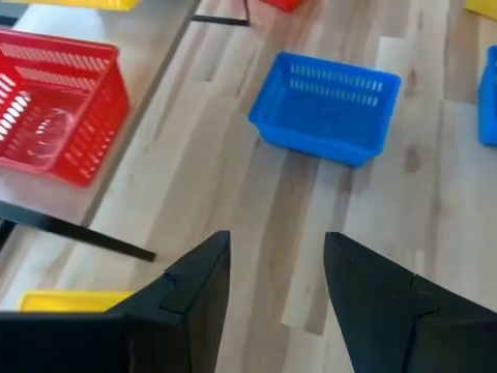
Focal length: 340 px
**Question:** Compute the depth of the blue basket at 325,103 in camera coordinates. (in cm)
**Answer:** About 46.0 cm.

**Question:** Compute the depth of the red basket at 24,98 in camera coordinates. (in cm)
**Answer:** About 32.6 cm.

**Question:** what sideways move puts the gripper in line with the red basket at 24,98, in cm?
**Answer:** 23.5 cm to the left.

